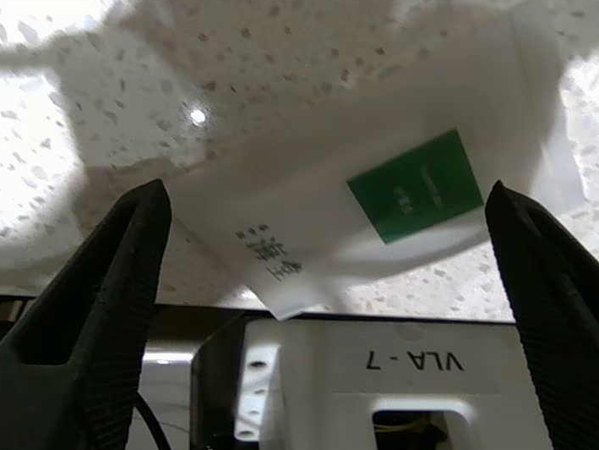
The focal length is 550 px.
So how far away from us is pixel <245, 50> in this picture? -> 11.8 cm
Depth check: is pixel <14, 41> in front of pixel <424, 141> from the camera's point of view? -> Yes
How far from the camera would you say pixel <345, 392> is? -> 30.9 cm
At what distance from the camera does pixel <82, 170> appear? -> 13.8 cm
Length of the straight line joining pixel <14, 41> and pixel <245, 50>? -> 4.7 cm
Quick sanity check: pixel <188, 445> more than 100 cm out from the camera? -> No
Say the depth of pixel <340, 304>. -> 18.4 cm
